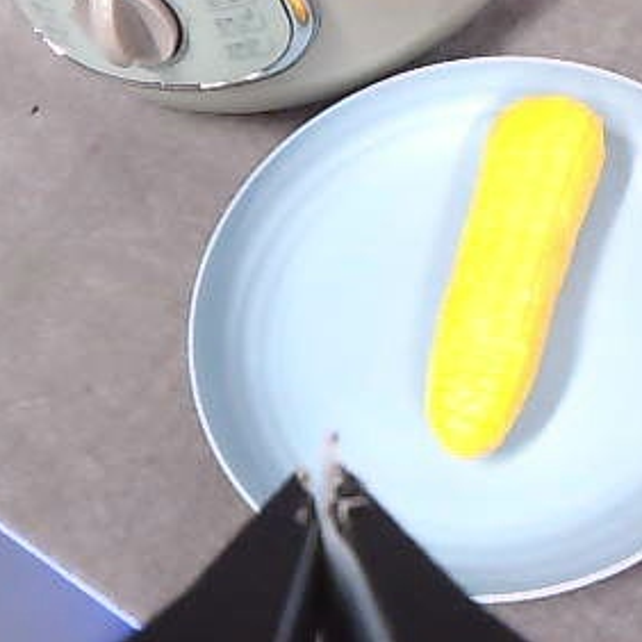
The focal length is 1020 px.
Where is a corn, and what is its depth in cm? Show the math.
Location: (540, 165)
Edges: (450, 450), (563, 96)
Size in the image = √((563 − 450)² + (450 − 96)²) = 372 px
True size ≈ 12.8 cm
Distance = focal length × true size ÷ size in the image = 1020 × 12.8 ÷ 372 = 35.1 cm
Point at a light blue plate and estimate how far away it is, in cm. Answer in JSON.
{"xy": [328, 260], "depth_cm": 38.4}
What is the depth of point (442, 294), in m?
0.366
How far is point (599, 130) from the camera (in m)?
0.352
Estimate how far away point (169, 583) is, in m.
0.348
